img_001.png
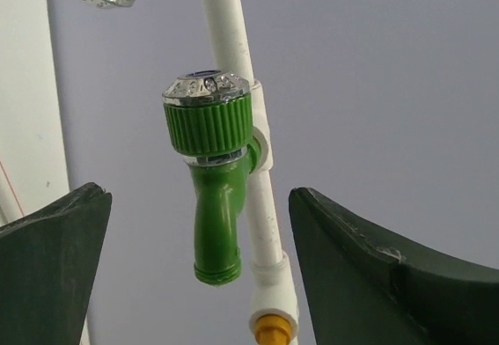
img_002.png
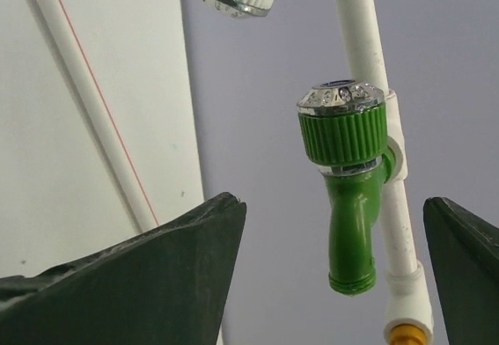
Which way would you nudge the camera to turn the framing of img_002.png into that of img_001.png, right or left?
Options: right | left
right
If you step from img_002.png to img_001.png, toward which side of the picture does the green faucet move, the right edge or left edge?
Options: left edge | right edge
left edge
